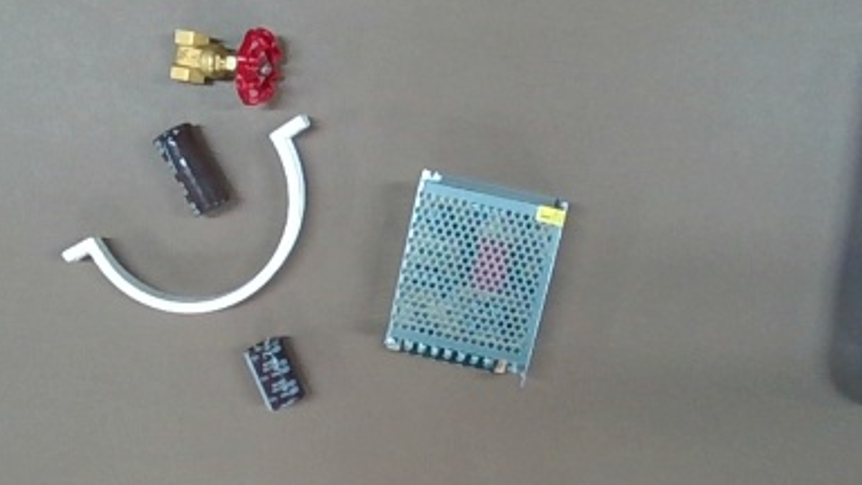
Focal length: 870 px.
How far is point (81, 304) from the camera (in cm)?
64.5
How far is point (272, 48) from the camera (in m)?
0.583
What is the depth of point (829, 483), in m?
0.636
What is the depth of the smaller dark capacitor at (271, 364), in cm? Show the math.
Physical size ≈ 5.2 cm
Endpoints: (263, 339), (286, 407)
Size in the image = sqrt((286 - 263)^2 + (407 - 339)^2) = 72 px
Distance = focal length * physical size / size in the image = 870 * 5.2 / 72 = 62.8 cm
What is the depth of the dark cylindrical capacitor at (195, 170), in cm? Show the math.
Physical size ≈ 6.4 cm
Endpoints: (173, 129), (218, 211)
Size in the image = sqrt((218 - 173)^2 + (211 - 129)^2) = 94 px
Distance = focal length * physical size / size in the image = 870 * 6.4 / 94 = 59.2 cm
